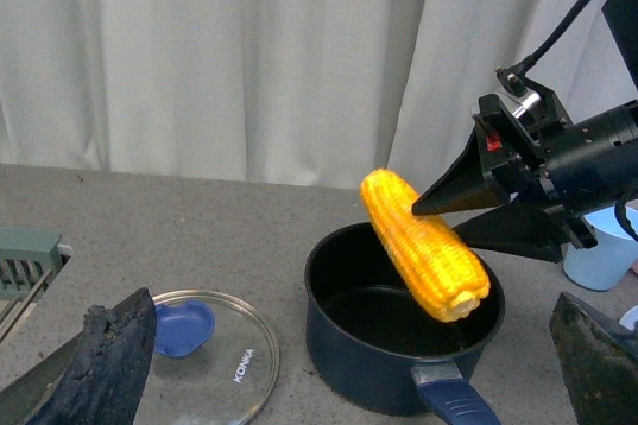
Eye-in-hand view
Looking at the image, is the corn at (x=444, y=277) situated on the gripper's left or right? Right.
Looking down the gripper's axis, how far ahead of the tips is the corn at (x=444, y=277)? 16.3 cm in the pointing direction.
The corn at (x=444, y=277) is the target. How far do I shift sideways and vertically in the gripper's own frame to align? Shift 7.8 cm right and 11.5 cm down.
